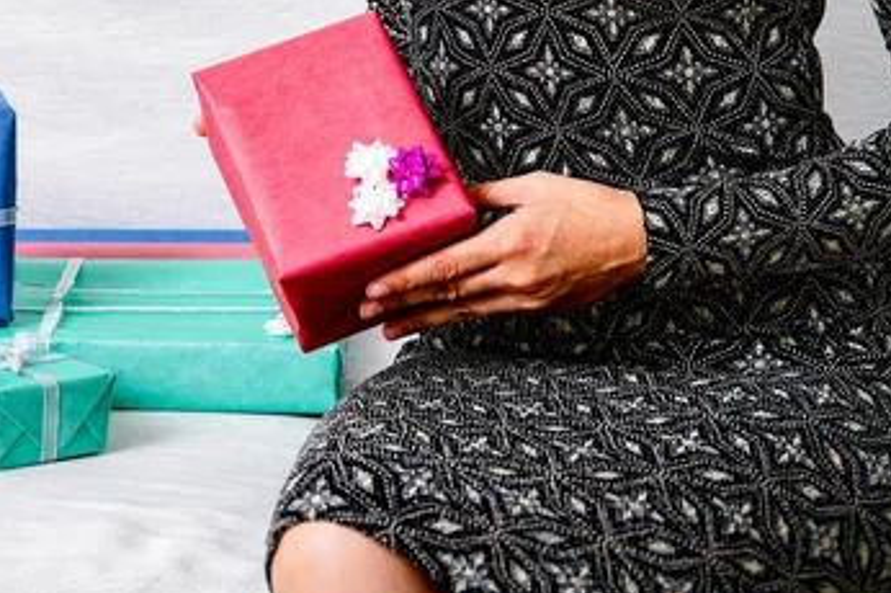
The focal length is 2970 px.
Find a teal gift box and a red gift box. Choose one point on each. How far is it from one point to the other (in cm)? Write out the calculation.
Teal gift box: at (168, 336), depth ~ 196.4 cm
Red gift box: at (307, 174), depth ~ 158.9 cm
Gap across the image ~ 14.7 cm
Depth gap = 196.4 - 158.9 = 37.5 cm
Distance = sqrt(gap across the image**2 + depth gap**2) = sqrt(14.7**2 + 37.5**2) = 40.3 cm
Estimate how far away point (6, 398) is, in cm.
179.8
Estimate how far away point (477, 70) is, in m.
1.676
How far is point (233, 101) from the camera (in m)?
1.613
